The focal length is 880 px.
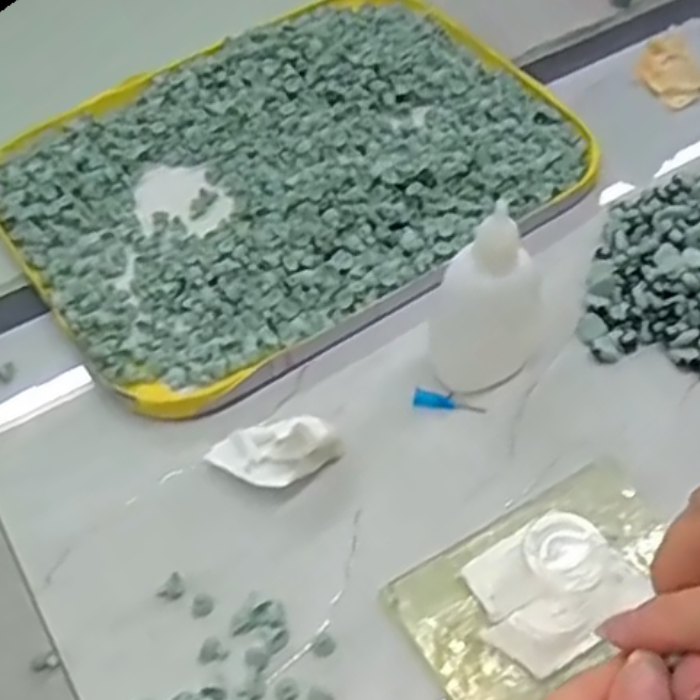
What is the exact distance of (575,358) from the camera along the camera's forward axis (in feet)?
1.248

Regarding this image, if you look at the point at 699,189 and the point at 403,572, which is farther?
the point at 699,189

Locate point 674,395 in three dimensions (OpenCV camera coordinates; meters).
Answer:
(0.136, 0.019, 0.368)

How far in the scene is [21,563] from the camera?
329 mm

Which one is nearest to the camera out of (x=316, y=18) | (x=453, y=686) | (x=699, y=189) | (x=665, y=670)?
(x=665, y=670)

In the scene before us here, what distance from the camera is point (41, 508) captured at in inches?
13.53

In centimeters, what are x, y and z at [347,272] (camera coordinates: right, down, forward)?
(-0.1, -3.5, 39.8)

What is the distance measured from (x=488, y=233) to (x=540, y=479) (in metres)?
0.100

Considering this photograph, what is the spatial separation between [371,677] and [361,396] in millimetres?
116

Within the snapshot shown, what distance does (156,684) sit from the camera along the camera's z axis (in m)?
0.299

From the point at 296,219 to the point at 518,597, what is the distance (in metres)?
0.195

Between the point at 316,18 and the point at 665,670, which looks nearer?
the point at 665,670

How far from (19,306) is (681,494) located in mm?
298

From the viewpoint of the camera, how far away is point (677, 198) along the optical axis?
0.428m

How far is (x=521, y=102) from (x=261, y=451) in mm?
240

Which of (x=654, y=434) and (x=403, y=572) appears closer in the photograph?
(x=403, y=572)

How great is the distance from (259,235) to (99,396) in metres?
0.102

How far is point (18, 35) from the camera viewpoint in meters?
0.602

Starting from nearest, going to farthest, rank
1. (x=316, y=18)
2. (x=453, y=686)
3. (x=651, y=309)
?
(x=453, y=686) < (x=651, y=309) < (x=316, y=18)

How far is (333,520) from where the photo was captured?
1.106ft

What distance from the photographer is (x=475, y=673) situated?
29.7 centimetres

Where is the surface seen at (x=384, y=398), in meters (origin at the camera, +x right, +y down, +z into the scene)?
(0.015, 0.020, 0.369)

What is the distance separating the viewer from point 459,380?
0.368m
